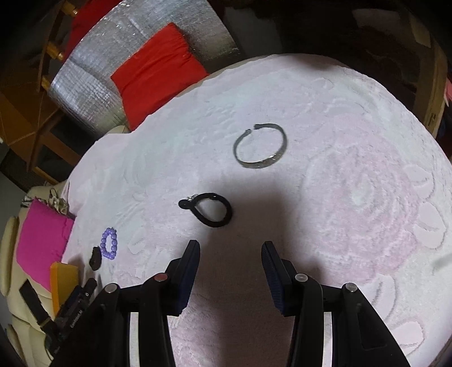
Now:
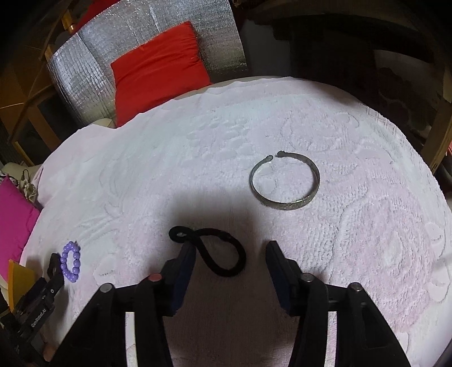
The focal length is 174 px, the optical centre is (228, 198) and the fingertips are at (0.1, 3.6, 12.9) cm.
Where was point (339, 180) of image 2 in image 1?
[305, 137]
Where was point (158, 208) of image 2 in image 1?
[172, 185]
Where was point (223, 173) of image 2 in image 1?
[215, 150]
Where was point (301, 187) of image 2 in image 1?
[272, 149]
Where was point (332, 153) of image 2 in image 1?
[302, 117]
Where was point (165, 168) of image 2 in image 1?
[174, 156]
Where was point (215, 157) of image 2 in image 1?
[210, 140]
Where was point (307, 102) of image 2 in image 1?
[285, 76]
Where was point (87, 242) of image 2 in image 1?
[122, 224]
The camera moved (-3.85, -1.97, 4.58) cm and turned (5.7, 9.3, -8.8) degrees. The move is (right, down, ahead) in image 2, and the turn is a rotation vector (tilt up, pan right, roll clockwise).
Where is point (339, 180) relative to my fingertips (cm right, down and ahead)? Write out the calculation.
Match in image 1: (305, 137)
Lens distortion: too large to triangulate
Depth by eye ~ 13.6 cm
Right of the camera ~ 10.1 cm
Down from the camera ~ -1.7 cm
Offset = (right, down, depth) - fingertips = (10.1, -1.7, 13.6) - (0.1, 3.6, 12.9) = (10.0, -5.3, 0.7) cm
Between the fingers? no
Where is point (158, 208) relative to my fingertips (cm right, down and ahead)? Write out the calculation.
Match in image 1: (172, 185)
Lens distortion: small
Corrected for the turn = (172, 185) rotated by (-5.7, -9.3, 8.8) degrees = (141, 191)
Parallax in x = 141 - 158 = -17 px
Pixels from centre = 141 - 228 = -87 px
Depth = (focal length * move right - pixels from centre * move ahead) / parallax = (174 * (-3.85) - (-87) * 4.58) / (-17) = (-669.9 - (-398.46)) / (-17) = -271.44 / (-17) = 16.0 cm
Right of the camera ~ -6.8 cm
Down from the camera ~ 0.9 cm
Offset = (right, down, depth) - fingertips = (-6.8, 0.9, 16.0) - (0.1, 3.6, 12.9) = (-6.9, -2.7, 3.1) cm
Between the fingers? no
